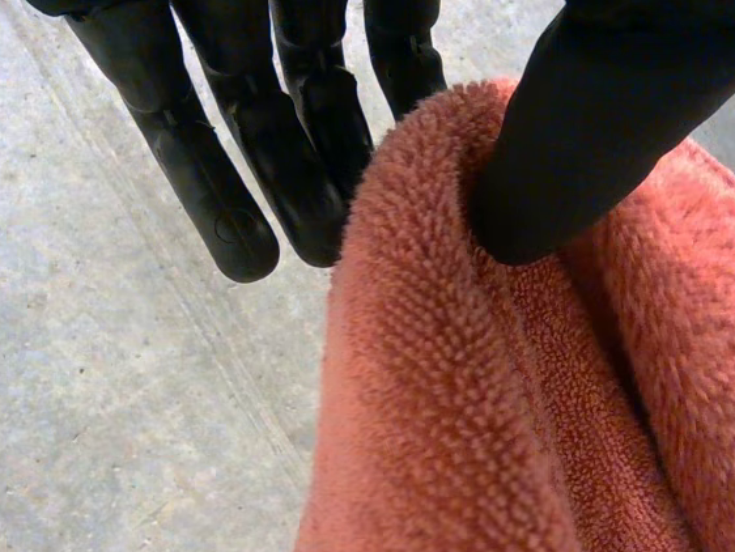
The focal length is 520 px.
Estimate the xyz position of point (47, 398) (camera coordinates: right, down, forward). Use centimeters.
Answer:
(-33.4, 12.8, 54.4)

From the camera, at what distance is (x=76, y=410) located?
553 mm

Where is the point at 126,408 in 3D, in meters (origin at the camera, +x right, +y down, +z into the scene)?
(-0.266, 0.146, 0.573)

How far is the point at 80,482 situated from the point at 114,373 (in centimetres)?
11.4

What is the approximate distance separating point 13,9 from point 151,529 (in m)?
0.600

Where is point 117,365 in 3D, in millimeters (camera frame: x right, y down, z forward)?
(-277, 99, 576)

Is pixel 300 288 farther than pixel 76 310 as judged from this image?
Yes

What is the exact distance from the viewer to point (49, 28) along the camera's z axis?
0.599m

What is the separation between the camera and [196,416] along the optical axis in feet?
1.977

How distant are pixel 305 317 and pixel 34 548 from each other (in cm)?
36.6

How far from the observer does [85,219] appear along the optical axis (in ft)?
1.918

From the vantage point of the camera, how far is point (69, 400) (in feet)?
1.812

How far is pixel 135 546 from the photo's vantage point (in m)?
0.557

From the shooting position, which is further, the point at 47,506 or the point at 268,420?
the point at 268,420

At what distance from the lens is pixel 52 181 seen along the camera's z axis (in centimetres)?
57.7

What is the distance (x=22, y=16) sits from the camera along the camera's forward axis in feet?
1.932

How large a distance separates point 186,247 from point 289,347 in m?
0.177

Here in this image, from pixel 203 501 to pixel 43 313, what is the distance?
0.890 ft

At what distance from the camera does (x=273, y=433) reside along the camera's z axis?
637mm

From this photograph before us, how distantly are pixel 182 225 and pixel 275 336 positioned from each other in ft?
0.582
